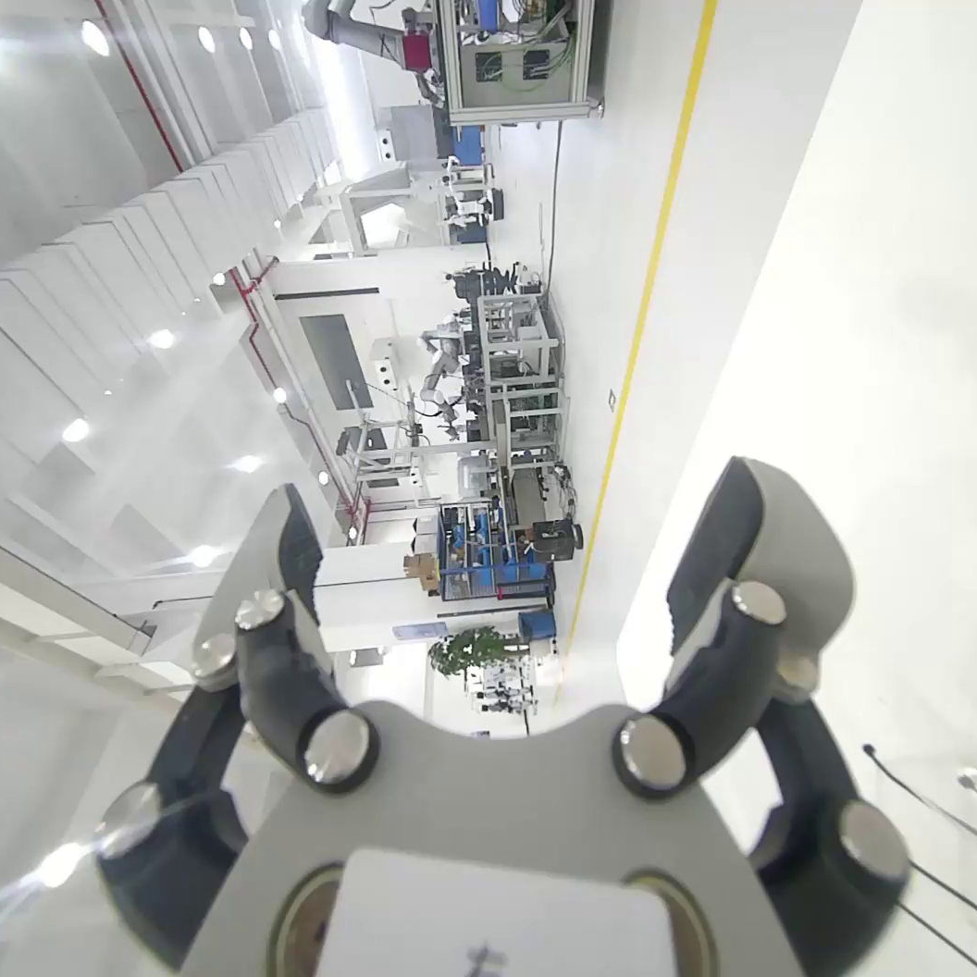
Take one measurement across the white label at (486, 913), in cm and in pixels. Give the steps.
True span ≈ 3.4 cm
Edge pixels: (332, 913), (668, 913)
Span in pixels = 668 - 332 = 336 px
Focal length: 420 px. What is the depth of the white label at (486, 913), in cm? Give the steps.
Distance = focal length * true span / span in pixels = 420 * 3.4 / 336 = 4.2 cm
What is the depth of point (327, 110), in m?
5.51
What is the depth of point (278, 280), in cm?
625.5
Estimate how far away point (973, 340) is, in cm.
18.8
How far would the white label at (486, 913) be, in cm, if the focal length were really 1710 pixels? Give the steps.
Distance = focal length * true span / span in pixels = 1710 * 3.4 / 336 = 17.3 cm
